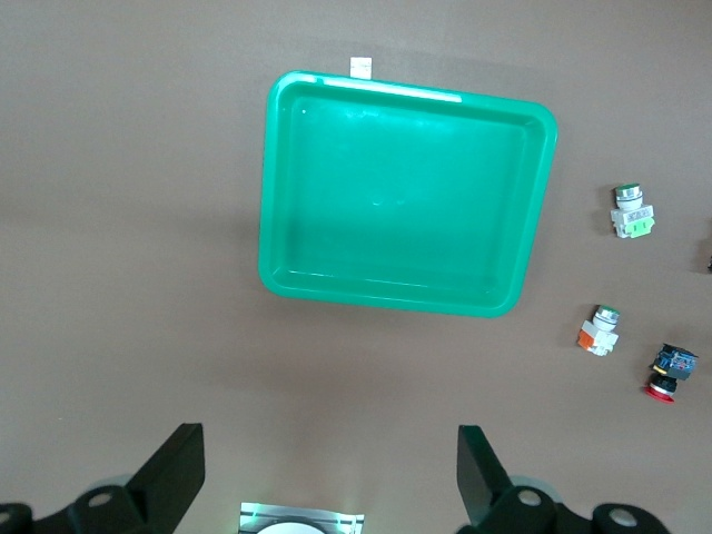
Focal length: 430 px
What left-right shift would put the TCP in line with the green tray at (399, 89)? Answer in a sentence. That's 5.4 cm right.
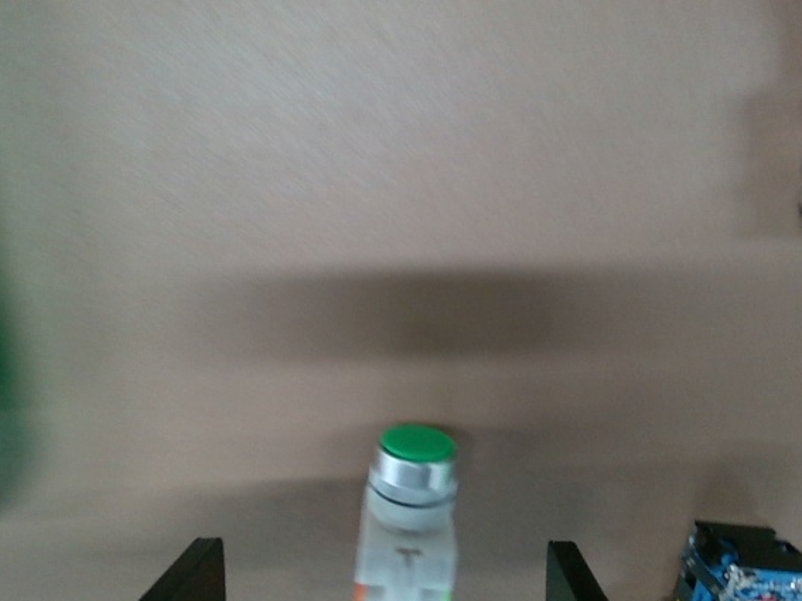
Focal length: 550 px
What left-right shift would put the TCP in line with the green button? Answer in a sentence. That's 0.6 cm right.
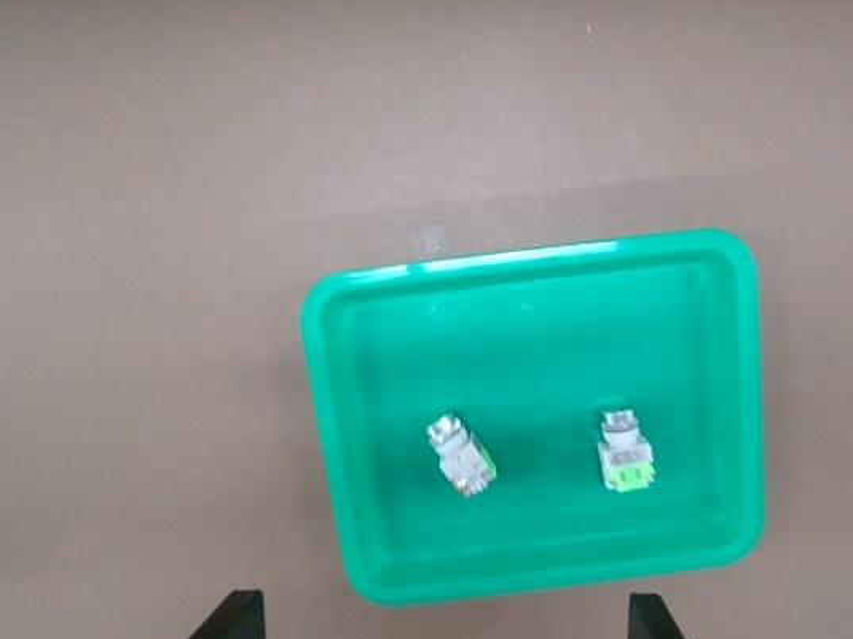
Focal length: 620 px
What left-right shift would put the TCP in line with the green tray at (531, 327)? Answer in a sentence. That's 4.3 cm right.
